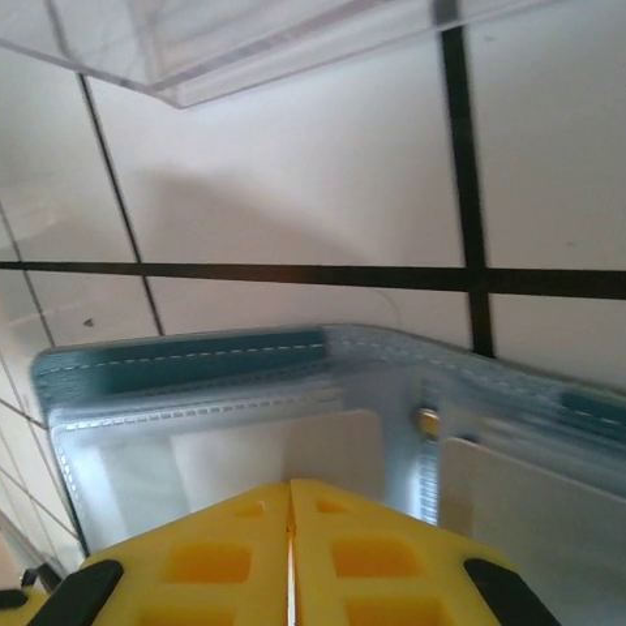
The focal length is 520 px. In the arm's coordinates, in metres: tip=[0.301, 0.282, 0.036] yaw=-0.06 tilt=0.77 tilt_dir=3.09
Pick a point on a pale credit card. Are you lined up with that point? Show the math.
Pale credit card: at (365, 444)
Spot straight below the gripper: (371, 442)
Offset right in the picture ≈ 0.009 m
Offset up in the picture ≈ 0.015 m
Picture right, in the arm's axes = (cos(yaw), sin(yaw)) = (cos(-0.06), sin(-0.06)) = (0.998, -0.060)
Picture up, in the arm's axes = (-sin(yaw), cos(yaw)) = (0.060, 0.998)
Move = offset right × picture right + offset up × picture up = 0.009 × (0.998, -0.060) + 0.015 × (0.060, 0.998) = (0.010, 0.014) m
New position = tip + move = (0.301, 0.282) + (0.010, 0.014) = (0.311, 0.296) m
Distance to move = √(0.010² + 0.014²) = 0.017 m
Lined up (within 0.02 m)? 0.017 < 0.02, so yes
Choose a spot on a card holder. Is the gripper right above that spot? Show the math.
Card holder: at (189, 359)
Spot straight below the gripper: (371, 442)
Offset right in the picture ≈ -0.018 m
Offset up in the picture ≈ 0.027 m
Picture right, in the arm's axes = (cos(yaw), sin(yaw)) = (cos(-0.06), sin(-0.06)) = (0.998, -0.060)
Picture up, in the arm's axes = (-sin(yaw), cos(yaw)) = (0.060, 0.998)
Move = offset right × picture right + offset up × picture up = -0.018 × (0.998, -0.060) + 0.027 × (0.060, 0.998) = (-0.016, 0.028) m
New position = tip + move = (0.301, 0.282) + (-0.016, 0.028) = (0.285, 0.310) m
Distance to move = √((-0.016)² + 0.028²) = 0.032 m
Lined up (within 0.02 m)? 0.032 ≥ 0.02, so no
